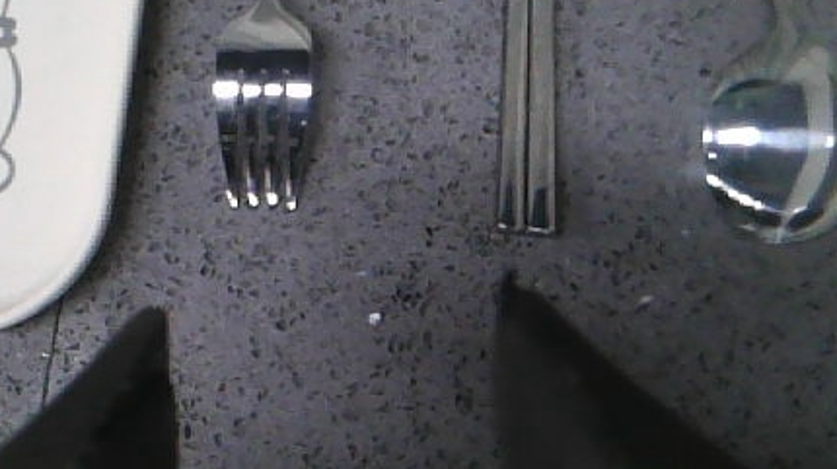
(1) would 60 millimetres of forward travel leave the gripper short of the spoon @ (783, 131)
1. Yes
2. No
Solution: 1
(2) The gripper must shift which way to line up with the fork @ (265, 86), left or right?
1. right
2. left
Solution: 2
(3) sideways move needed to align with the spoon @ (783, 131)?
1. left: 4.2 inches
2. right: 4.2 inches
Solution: 2
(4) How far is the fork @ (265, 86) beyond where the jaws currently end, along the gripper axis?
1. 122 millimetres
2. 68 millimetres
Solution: 1
